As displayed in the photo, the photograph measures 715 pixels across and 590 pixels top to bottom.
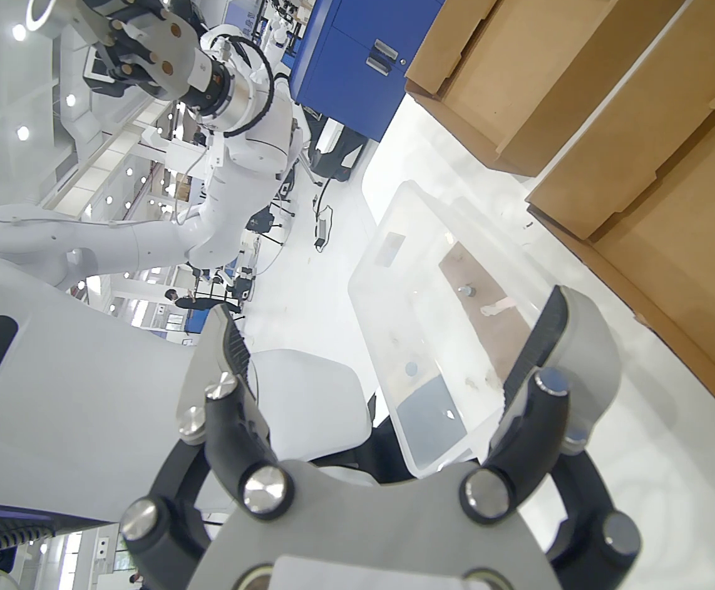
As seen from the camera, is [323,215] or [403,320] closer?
[403,320]

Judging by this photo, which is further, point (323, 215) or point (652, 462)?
point (323, 215)

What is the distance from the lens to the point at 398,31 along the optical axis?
1.081 meters

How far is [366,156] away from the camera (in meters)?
2.550

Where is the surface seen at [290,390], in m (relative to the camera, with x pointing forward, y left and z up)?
(0.451, 0.095, -0.143)

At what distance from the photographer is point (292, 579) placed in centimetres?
4.7

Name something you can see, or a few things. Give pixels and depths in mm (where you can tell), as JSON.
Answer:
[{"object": "dark disc", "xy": [411, 366], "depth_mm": 413}, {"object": "clear tray", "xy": [371, 247]}]

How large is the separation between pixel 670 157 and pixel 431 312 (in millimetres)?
297

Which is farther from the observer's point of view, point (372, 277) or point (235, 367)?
point (372, 277)

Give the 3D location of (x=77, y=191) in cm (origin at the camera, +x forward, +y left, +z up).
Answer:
(419.7, 409.8, 150.3)

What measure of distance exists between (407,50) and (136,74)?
125.2cm

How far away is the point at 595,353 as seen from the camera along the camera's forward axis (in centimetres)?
7.2

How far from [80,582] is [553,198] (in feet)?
14.786

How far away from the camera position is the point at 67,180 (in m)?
4.182

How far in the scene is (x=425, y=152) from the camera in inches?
20.76

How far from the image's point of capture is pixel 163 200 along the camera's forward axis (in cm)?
515.8

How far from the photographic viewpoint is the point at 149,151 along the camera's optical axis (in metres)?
4.938

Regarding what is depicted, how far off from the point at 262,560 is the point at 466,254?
39.8 centimetres
